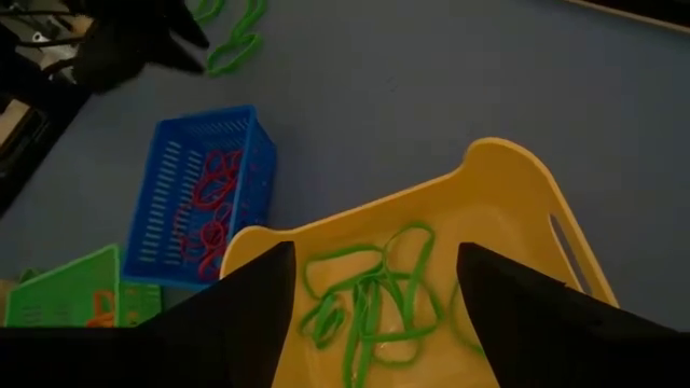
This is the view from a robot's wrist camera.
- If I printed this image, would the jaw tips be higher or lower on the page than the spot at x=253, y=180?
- lower
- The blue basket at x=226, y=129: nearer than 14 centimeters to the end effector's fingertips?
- no
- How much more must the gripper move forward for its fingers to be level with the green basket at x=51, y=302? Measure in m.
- around 0.204 meters
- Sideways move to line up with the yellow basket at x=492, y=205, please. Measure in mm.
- right 92 millimeters
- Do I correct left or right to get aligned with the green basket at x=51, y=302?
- left
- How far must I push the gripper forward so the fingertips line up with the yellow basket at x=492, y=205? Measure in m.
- around 0.135 meters
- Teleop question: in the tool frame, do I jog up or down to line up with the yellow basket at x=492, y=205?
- down
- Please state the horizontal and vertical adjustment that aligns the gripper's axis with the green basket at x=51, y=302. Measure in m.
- left 0.323 meters, then down 0.177 meters
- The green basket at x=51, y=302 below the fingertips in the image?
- yes
